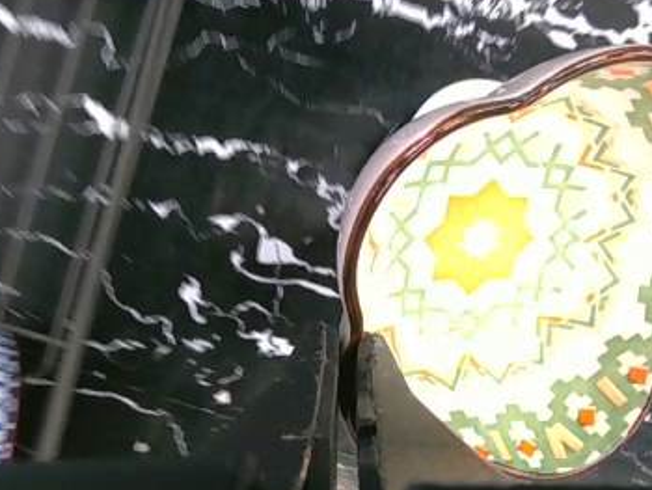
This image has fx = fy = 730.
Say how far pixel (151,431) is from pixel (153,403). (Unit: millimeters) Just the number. 14
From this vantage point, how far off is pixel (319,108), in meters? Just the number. 0.385
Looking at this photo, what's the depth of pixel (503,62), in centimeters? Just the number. 38.7
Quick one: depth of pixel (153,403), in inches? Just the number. 15.0
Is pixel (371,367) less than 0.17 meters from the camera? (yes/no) Yes.
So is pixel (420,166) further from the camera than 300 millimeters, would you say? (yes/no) No.
